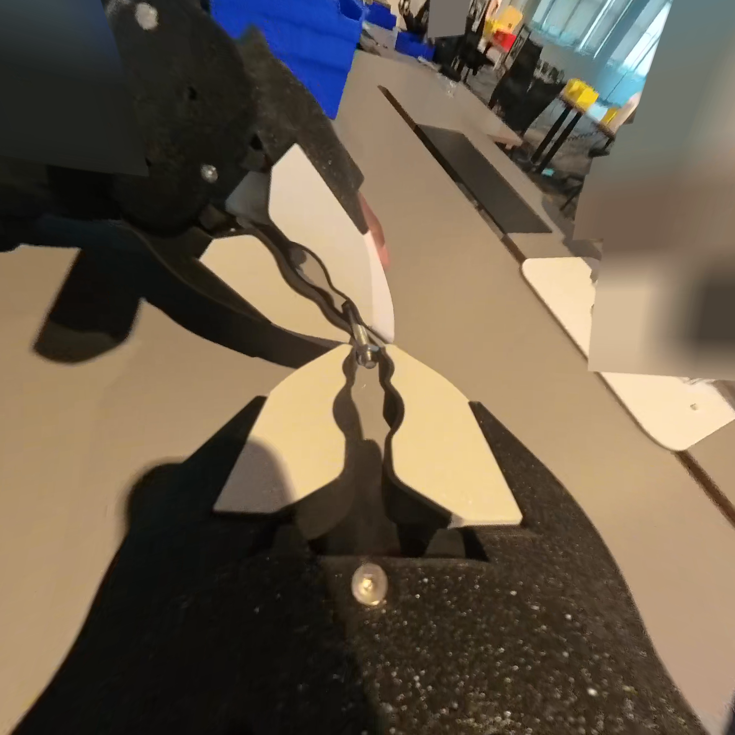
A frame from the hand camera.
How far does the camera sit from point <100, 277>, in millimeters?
188
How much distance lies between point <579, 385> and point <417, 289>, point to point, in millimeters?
162
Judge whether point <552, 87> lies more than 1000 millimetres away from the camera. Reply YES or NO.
YES.
